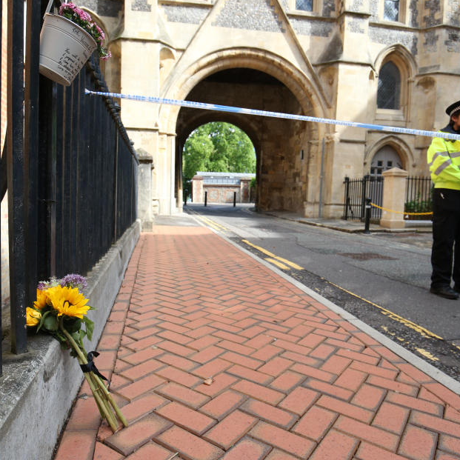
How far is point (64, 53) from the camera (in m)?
1.663
